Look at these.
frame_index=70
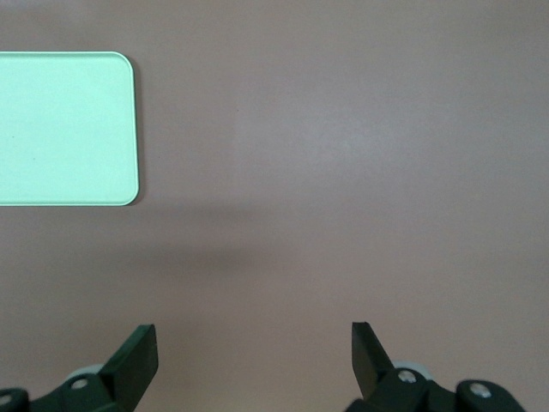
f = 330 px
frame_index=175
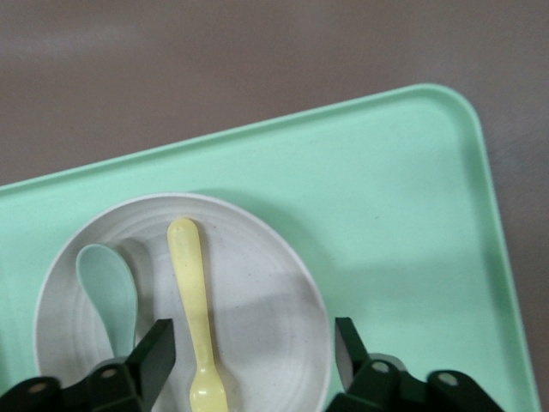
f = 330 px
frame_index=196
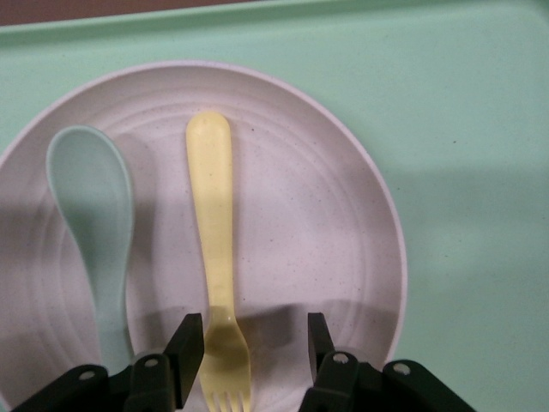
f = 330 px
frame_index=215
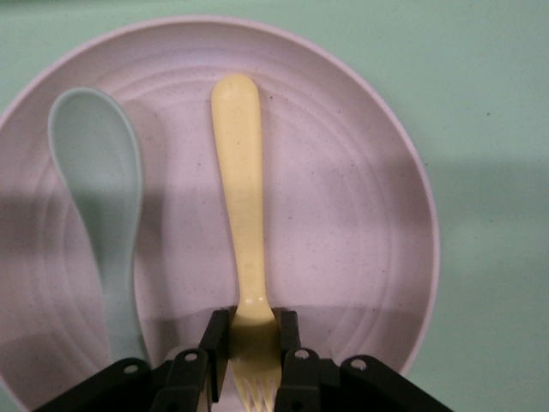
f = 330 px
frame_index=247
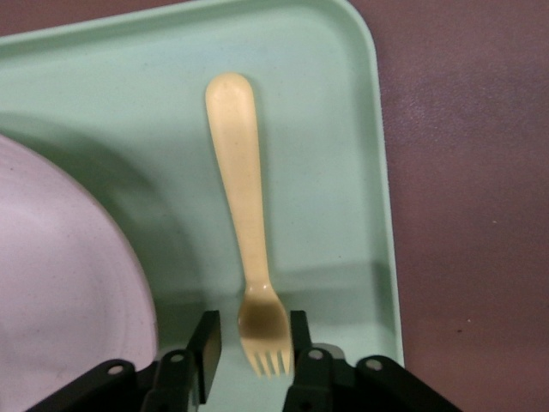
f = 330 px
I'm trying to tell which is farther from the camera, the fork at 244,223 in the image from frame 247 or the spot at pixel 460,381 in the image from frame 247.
The spot at pixel 460,381 in the image from frame 247
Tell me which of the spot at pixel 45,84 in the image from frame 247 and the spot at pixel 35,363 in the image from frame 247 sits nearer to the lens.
The spot at pixel 45,84 in the image from frame 247
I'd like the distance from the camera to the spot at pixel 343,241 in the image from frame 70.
60.5 centimetres
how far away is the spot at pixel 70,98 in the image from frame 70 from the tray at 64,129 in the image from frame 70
5.5 centimetres
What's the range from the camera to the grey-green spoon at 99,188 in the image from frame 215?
14.1 centimetres
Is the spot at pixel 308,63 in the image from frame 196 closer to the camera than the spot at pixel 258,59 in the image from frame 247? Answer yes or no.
No
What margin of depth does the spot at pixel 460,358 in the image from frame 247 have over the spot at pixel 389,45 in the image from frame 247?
3.1 centimetres
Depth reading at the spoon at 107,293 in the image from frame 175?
22.2 centimetres
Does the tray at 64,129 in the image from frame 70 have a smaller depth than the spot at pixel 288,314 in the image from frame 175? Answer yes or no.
No
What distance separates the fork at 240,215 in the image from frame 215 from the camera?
14.8 centimetres
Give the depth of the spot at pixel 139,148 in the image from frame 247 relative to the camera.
15.7 centimetres
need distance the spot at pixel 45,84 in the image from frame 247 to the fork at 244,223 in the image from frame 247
11.3 centimetres
